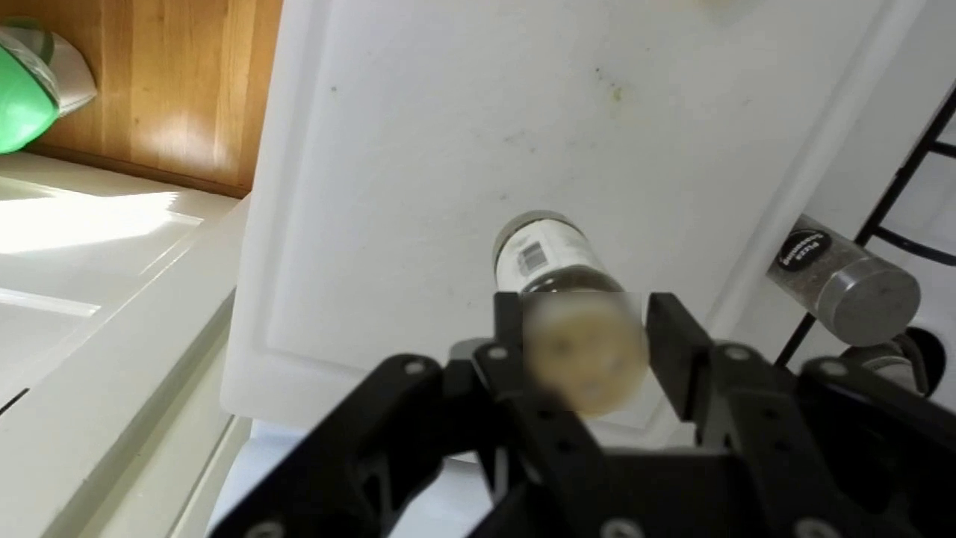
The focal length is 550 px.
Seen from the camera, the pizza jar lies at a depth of 28.0 cm.
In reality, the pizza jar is 4.4 cm wide.
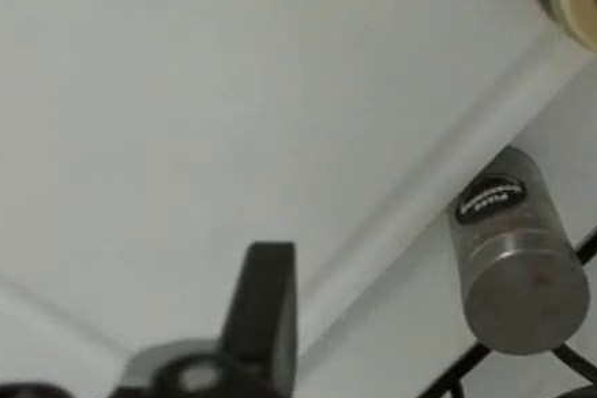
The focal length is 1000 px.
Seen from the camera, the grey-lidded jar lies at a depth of 35.2 cm.
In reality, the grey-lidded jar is 4.0 cm wide.
